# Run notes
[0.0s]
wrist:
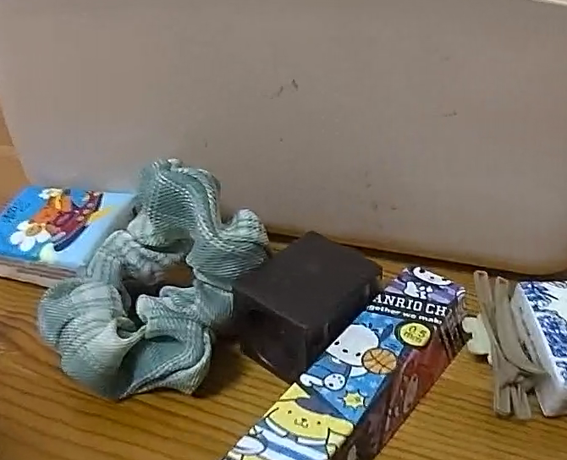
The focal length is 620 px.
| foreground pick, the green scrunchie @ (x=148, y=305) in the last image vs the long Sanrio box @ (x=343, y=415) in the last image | long Sanrio box |
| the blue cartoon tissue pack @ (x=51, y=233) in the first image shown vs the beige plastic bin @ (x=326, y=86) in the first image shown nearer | beige plastic bin |
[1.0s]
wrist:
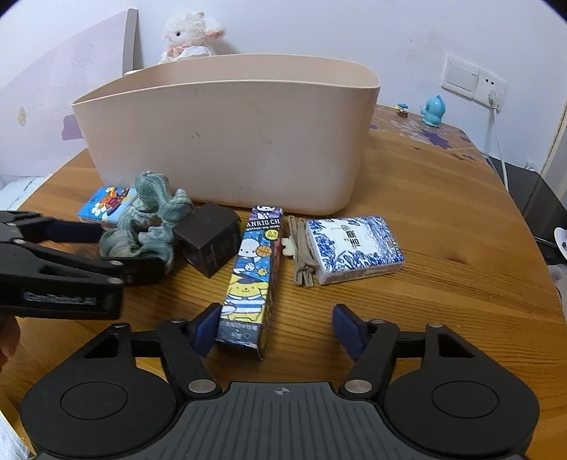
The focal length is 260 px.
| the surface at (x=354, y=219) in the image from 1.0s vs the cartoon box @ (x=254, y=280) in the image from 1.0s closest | cartoon box @ (x=254, y=280) in the image from 1.0s |
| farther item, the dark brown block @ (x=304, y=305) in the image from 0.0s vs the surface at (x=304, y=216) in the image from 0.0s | surface at (x=304, y=216) in the image from 0.0s |
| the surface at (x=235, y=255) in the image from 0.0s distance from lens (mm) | 205 |
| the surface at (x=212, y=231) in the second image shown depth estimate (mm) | 174 |
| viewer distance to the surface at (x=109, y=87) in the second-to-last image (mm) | 237 |
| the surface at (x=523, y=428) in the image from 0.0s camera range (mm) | 187 |
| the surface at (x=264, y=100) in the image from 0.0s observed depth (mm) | 220 |
